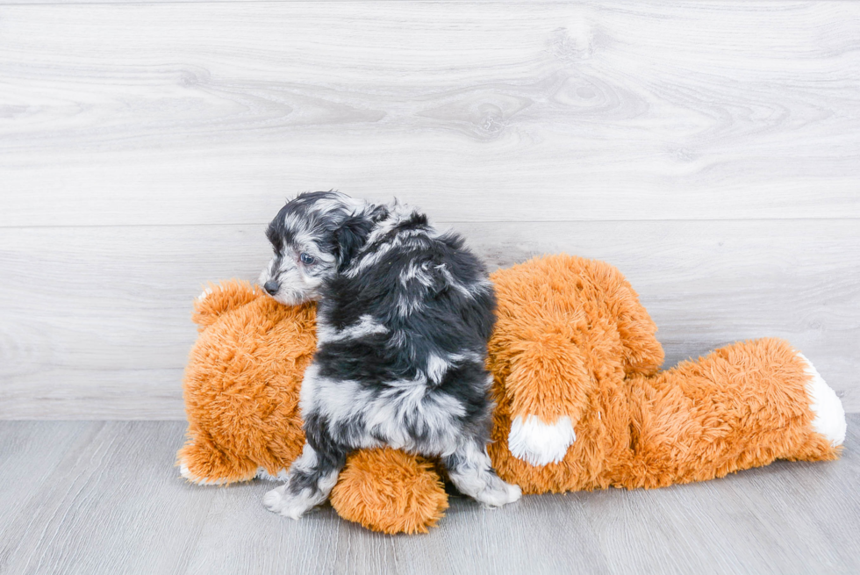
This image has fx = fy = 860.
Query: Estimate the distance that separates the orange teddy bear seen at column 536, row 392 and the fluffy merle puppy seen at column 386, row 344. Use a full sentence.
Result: A straight line from the orange teddy bear seen at column 536, row 392 to the fluffy merle puppy seen at column 386, row 344 would be 144 mm long.
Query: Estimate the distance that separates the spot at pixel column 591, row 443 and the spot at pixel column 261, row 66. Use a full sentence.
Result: A straight line from the spot at pixel column 591, row 443 to the spot at pixel column 261, row 66 would be 508 mm long.
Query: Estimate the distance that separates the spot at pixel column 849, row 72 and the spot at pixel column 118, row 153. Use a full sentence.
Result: A straight line from the spot at pixel column 849, row 72 to the spot at pixel column 118, row 153 would be 779 mm long.
